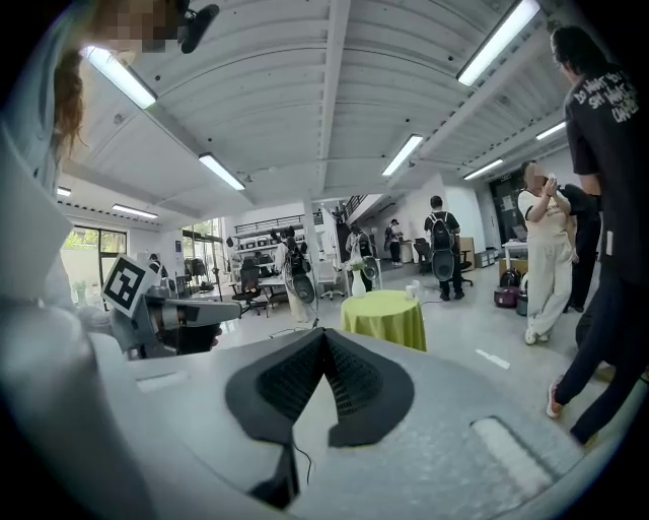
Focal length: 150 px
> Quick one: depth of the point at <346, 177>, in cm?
Around 353.2 cm.
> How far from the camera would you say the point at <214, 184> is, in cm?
268.1 cm, roughly.
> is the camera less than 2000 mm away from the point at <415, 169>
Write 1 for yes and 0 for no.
0
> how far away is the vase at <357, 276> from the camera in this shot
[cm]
Depth: 108.9 cm.
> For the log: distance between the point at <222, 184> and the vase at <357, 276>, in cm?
~341.9 cm
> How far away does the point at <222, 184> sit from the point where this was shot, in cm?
Roughly 277.1 cm.
